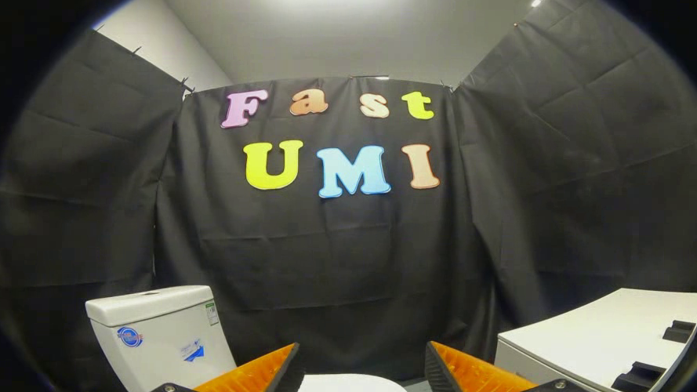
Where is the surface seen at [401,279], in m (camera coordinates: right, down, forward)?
(0.256, 0.458, 1.157)

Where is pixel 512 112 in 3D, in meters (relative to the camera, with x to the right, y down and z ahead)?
(0.790, -0.526, 1.041)

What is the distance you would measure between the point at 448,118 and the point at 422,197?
73.8cm

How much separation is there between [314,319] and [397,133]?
1272mm

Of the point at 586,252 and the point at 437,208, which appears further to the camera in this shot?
the point at 437,208

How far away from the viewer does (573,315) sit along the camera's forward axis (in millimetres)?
270

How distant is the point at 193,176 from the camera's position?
47.91 inches

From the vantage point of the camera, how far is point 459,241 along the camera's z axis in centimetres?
120.8

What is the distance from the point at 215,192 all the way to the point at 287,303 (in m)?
0.740

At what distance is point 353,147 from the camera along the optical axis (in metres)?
1.458

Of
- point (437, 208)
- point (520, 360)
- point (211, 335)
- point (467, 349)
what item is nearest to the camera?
point (520, 360)

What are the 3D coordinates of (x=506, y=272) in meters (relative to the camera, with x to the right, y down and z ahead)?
(0.648, 0.337, 0.867)

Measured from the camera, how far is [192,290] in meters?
0.508

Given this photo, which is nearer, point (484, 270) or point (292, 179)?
point (484, 270)

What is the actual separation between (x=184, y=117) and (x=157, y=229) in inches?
33.00

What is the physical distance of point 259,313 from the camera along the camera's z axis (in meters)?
1.019

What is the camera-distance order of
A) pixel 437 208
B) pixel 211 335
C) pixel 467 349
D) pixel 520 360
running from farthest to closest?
pixel 437 208 > pixel 467 349 > pixel 211 335 > pixel 520 360

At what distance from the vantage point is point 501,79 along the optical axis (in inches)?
44.32

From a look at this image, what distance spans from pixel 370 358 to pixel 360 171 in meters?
1.102

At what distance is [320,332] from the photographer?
1.012 metres

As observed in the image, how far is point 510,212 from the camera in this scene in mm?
965

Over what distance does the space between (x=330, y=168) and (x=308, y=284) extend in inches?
27.27
